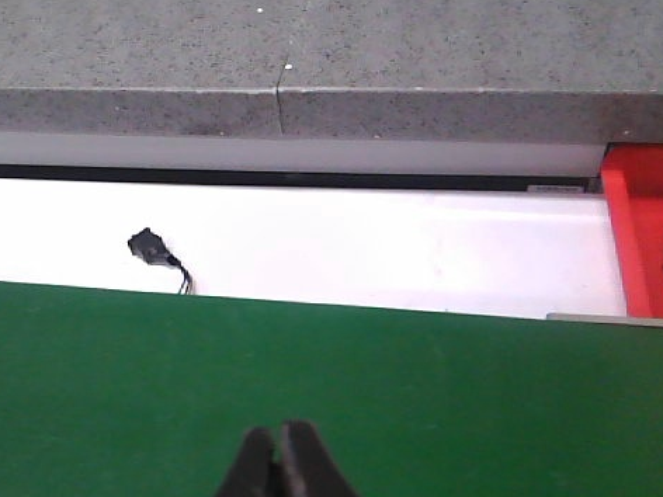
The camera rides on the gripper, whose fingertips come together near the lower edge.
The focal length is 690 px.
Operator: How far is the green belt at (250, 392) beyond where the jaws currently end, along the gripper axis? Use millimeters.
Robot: Approximately 211 millimeters.
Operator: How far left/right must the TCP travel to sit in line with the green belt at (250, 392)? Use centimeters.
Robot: 1.6 centimeters left to line up with the green belt at (250, 392).
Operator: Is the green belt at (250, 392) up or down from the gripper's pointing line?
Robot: To aim directly at the green belt at (250, 392), the end effector must shift, in its own frame, down.
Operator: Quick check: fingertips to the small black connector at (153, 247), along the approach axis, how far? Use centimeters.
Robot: Approximately 39.0 centimeters.
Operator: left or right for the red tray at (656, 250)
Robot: Right, as far as I can tell.
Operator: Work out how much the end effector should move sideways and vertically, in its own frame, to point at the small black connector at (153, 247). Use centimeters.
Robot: The in-plane displacement from the gripper axis to the small black connector at (153, 247) amounts to 9.4 centimeters left and 7.9 centimeters down.
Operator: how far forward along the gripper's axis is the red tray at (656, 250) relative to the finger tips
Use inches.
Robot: The red tray at (656, 250): 13.5 inches.
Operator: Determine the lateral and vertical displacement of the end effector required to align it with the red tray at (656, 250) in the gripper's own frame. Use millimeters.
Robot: To line the gripper up with the red tray at (656, 250) in its own frame, it should move 246 millimeters right and 66 millimeters down.
